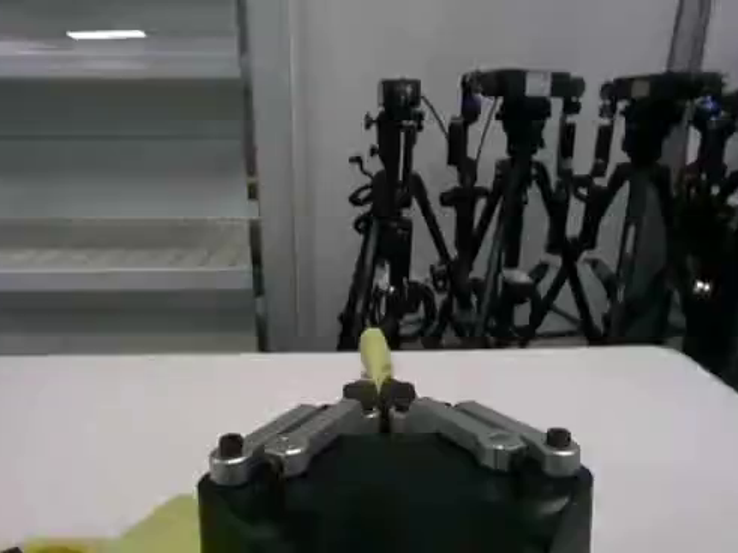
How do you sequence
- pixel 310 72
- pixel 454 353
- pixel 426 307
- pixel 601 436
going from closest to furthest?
1. pixel 601 436
2. pixel 454 353
3. pixel 426 307
4. pixel 310 72

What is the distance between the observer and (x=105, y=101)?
116.5 centimetres

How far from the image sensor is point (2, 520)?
268 mm

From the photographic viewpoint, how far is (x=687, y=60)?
1389 millimetres

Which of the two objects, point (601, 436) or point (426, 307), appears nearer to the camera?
point (601, 436)

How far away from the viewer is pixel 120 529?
26.3 centimetres

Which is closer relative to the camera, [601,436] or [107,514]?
[107,514]

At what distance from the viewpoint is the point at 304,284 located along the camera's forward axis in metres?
1.49

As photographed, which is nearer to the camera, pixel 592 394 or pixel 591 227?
pixel 592 394

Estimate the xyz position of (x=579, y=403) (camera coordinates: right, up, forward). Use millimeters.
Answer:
(162, -98, 381)

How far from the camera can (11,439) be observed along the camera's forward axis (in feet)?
1.10

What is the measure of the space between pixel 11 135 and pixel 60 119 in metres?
0.13

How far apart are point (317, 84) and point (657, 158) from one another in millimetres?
857

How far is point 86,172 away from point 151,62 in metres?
0.53

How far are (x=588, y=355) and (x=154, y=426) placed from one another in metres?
0.37

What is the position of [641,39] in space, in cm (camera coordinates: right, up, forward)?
(76.1, 66.0, 139.4)

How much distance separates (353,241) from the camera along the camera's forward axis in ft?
4.86

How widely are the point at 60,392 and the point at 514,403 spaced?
36.0 cm

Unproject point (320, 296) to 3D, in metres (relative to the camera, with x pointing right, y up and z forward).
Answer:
(-0.146, -0.062, 1.518)

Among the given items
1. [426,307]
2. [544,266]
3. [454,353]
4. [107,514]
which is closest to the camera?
[107,514]

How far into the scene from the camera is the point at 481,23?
1.36 metres

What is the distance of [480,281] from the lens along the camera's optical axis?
3.478 feet

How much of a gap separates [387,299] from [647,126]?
0.64m
